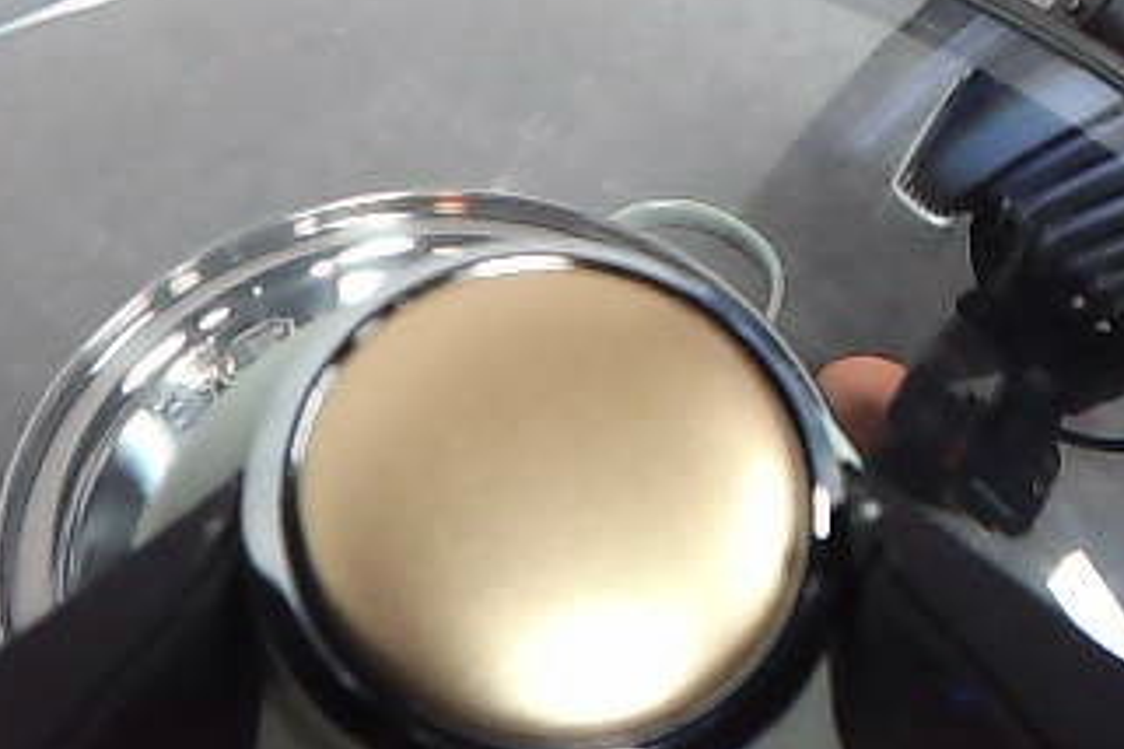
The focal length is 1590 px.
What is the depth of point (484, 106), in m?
0.682
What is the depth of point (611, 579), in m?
0.106
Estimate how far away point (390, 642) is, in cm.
10.3
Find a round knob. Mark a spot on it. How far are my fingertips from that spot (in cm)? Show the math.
Where the fingertips would meet: at (543, 518), depth: about 13.3 cm
Round knob: at (554, 484), depth: about 11.0 cm
Forward = object depth - fingertip depth = 11.0 - 13.3 = -2.3 cm
Right of the fingertips: about 0.1 cm
Down from the fingertips: about -0.7 cm
Straight-line distance = sqrt(forward^2 + right^2 + down^2) = sqrt((-2.3)^2 + 0.1^2 + (-0.7)^2) = 2.4 cm
